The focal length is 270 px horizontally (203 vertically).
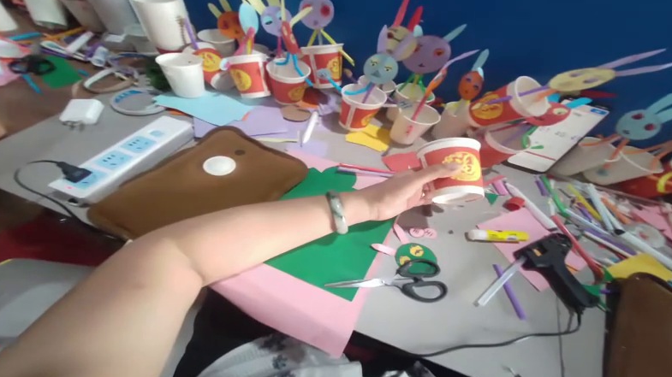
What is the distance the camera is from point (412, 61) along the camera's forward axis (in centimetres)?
41.5

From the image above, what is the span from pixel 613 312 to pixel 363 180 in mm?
376

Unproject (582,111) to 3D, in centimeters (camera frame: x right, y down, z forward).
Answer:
(37.8, -15.7, 42.5)

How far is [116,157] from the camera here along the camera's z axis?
0.348 meters

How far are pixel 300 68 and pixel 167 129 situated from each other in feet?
0.812

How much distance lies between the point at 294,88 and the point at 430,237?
0.388m

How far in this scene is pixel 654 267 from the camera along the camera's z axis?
388 millimetres

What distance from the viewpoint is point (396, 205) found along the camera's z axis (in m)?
0.322

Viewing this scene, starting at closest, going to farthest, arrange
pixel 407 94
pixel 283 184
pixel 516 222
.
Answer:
1. pixel 283 184
2. pixel 516 222
3. pixel 407 94

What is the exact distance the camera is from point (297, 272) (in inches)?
12.66

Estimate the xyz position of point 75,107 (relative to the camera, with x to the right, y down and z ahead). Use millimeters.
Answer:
(-395, -163, 397)

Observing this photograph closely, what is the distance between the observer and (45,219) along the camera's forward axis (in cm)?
58.1

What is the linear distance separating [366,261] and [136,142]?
1.236ft

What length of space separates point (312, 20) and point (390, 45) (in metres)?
0.140

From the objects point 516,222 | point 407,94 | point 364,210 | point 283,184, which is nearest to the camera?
point 364,210

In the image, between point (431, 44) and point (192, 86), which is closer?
point (431, 44)

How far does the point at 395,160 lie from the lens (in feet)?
1.527

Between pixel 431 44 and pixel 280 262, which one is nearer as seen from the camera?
pixel 280 262

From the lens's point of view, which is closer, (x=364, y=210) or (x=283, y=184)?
(x=364, y=210)

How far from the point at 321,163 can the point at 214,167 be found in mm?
157

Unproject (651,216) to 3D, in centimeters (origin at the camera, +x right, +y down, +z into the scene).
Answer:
(52.6, 6.1, 47.4)

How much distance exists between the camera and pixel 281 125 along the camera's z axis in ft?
1.537

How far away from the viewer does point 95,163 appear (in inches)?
13.34
